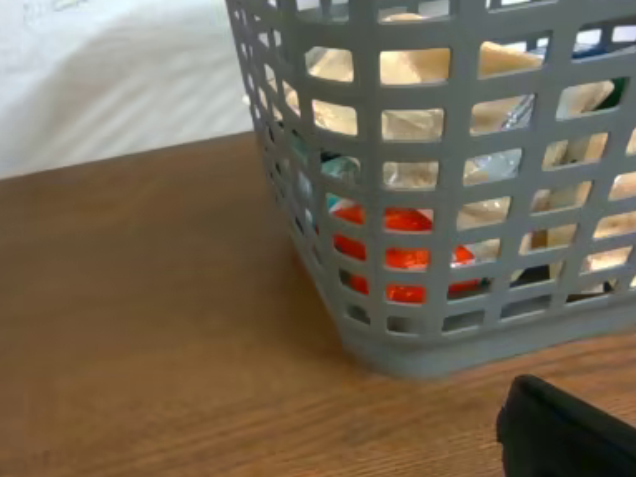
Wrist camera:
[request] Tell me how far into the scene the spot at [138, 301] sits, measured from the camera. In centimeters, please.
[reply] 38.4 cm.
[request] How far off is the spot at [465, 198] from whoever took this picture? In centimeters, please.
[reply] 24.1 cm.
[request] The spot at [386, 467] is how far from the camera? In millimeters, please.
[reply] 277 mm.
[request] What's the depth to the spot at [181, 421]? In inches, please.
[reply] 11.8 in.
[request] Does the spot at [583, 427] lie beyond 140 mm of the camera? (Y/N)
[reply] N.
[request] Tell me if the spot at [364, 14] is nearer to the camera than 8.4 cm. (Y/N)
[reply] N.
